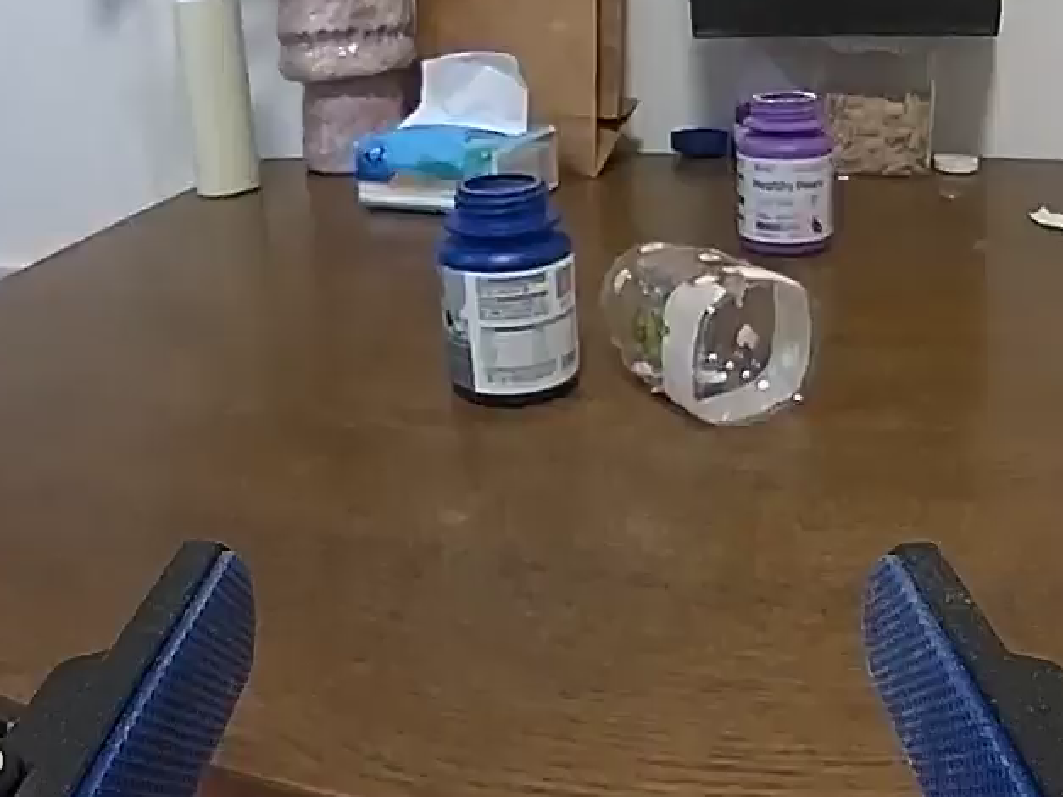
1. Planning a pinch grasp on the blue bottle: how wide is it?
~60 mm
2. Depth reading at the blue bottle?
~461 mm
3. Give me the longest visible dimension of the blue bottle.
~106 mm
